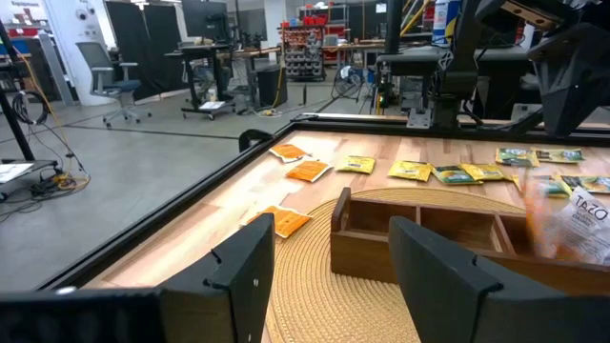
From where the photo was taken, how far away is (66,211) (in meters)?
2.105

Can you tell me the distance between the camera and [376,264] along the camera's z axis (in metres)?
0.297

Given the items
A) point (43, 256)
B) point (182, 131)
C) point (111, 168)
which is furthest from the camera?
point (182, 131)

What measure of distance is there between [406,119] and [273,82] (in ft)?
11.861

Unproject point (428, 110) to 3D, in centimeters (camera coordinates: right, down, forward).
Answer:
(28.1, -14.9, 71.6)

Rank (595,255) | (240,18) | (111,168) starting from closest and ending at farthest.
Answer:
(595,255)
(111,168)
(240,18)

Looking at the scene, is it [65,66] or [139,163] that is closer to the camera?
[139,163]

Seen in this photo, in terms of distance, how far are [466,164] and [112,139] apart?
392.9cm

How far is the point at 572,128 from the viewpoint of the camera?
0.246 meters

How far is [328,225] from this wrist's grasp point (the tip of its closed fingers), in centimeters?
28.5

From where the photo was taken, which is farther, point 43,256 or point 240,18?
point 240,18

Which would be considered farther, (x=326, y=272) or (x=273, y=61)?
(x=273, y=61)

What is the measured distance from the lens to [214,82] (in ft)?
13.720

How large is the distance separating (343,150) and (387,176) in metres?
0.146

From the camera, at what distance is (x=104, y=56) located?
3.850m

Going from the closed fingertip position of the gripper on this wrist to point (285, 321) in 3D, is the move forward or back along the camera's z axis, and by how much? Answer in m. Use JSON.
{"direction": "forward", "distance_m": 0.155}

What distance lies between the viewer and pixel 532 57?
26.8 centimetres

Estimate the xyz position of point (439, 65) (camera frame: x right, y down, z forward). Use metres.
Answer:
(0.268, -0.221, 0.622)

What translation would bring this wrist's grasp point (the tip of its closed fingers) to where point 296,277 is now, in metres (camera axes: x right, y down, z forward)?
(-0.021, 0.086, 0.202)

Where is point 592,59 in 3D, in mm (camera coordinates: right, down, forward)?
(217, -87, 234)

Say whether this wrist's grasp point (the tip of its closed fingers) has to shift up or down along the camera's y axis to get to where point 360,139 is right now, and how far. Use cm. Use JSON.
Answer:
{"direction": "up", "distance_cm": 9.7}

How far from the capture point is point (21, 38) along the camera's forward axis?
396.8 centimetres

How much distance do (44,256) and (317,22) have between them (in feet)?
13.735

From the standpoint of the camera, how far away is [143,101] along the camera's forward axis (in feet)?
15.567

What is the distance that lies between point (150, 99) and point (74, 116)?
102.6cm

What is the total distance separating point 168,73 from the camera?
471.5 centimetres

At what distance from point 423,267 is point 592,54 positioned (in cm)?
26.6
